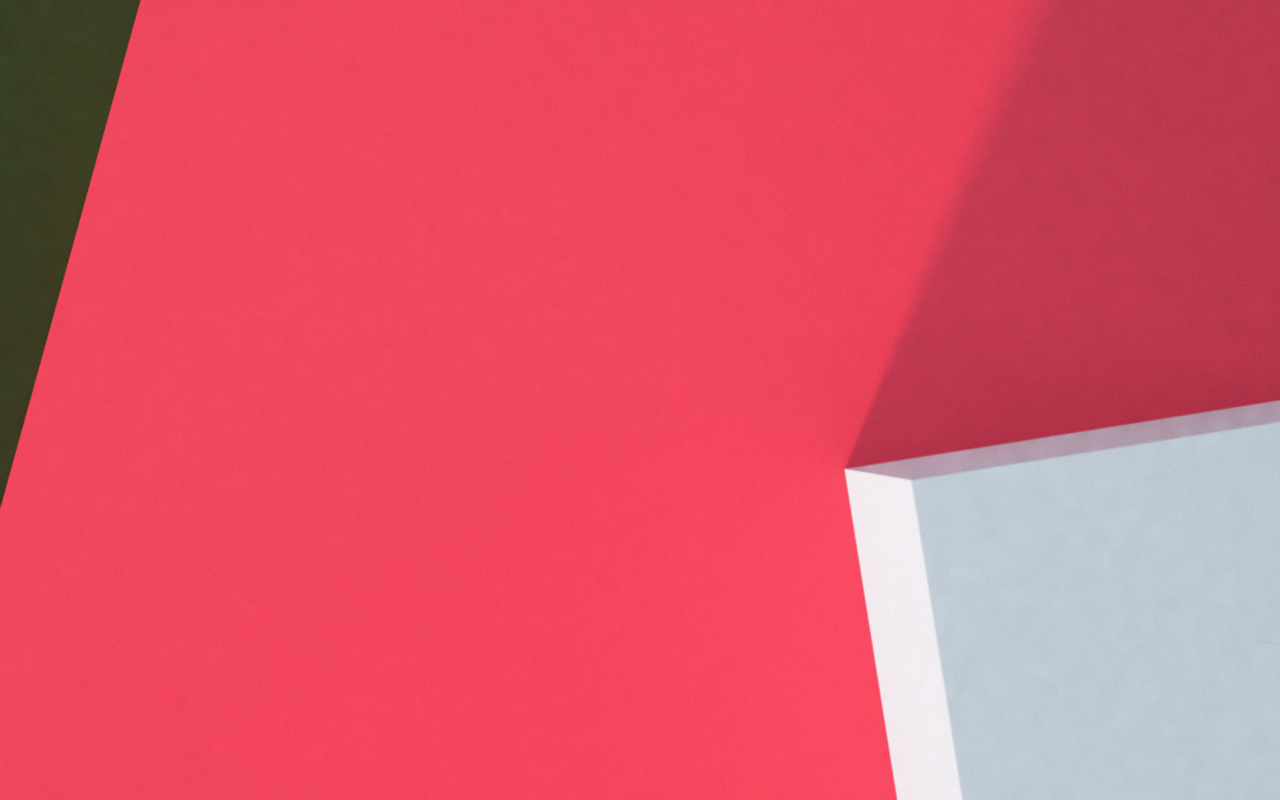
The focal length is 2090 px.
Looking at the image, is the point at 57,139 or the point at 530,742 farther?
the point at 57,139

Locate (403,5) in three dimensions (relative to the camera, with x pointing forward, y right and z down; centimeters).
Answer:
(19.2, -2.2, -3.6)

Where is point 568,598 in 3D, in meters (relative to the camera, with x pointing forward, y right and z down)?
(0.191, -0.007, 0.018)

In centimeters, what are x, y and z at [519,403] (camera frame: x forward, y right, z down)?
(19.2, -1.1, 0.0)

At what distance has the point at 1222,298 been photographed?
0.630 feet

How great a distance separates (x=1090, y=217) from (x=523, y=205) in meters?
0.052

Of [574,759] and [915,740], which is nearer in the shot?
[915,740]

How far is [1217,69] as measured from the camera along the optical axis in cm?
19.2

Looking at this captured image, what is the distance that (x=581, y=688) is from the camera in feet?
0.628

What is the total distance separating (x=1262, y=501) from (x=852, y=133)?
0.062m

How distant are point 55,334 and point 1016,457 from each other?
0.090 metres

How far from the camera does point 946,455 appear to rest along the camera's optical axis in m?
0.185

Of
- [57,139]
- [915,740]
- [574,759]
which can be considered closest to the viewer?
[915,740]

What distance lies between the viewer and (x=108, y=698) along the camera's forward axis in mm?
191

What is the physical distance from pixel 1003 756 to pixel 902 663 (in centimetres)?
2.5

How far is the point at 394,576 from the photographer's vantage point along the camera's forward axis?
191 millimetres

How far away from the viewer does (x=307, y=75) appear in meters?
0.192

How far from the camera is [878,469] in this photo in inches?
6.96

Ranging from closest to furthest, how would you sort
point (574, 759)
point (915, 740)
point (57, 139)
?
1. point (915, 740)
2. point (574, 759)
3. point (57, 139)

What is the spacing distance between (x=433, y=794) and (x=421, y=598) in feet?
0.059

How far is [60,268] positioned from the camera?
0.416m

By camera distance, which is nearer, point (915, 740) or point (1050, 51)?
point (915, 740)
